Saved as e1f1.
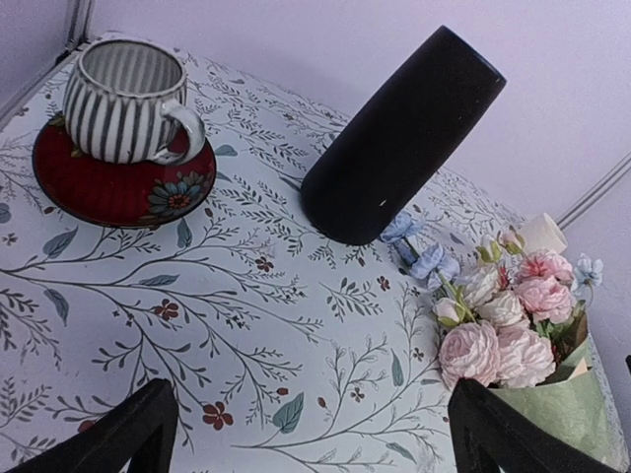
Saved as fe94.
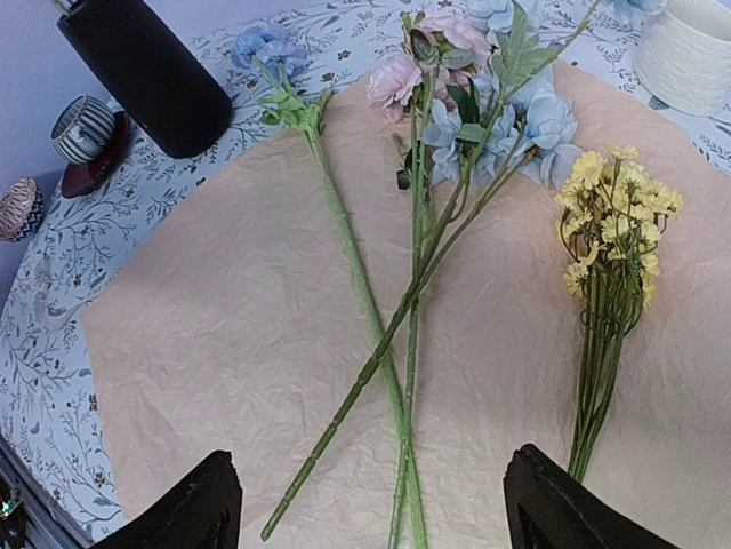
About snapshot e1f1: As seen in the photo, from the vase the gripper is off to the left.
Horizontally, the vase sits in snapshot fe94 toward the left.
